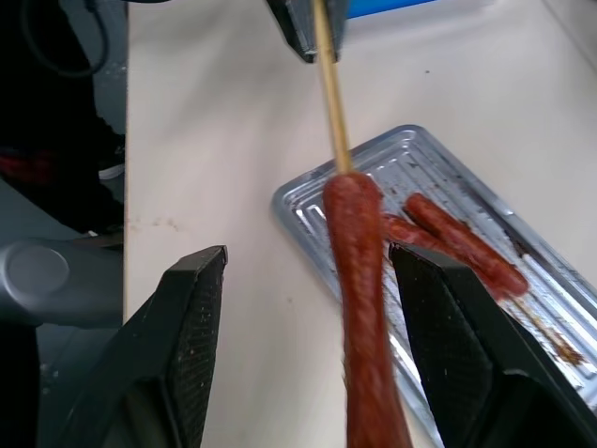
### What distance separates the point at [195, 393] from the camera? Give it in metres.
Its depth is about 0.070 m.

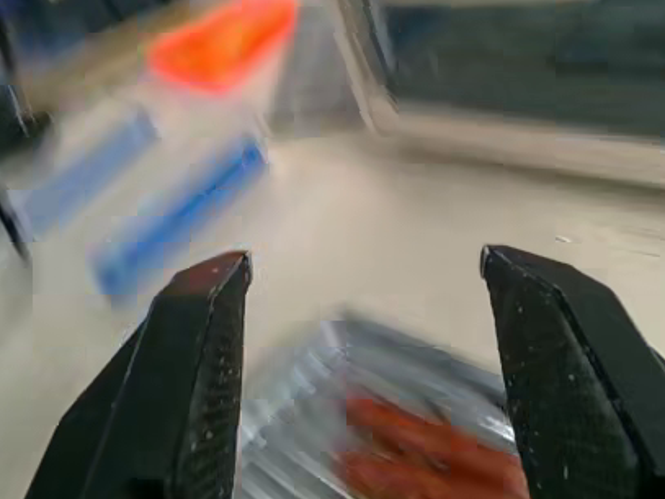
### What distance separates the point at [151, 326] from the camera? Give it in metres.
Its depth is about 0.074 m.

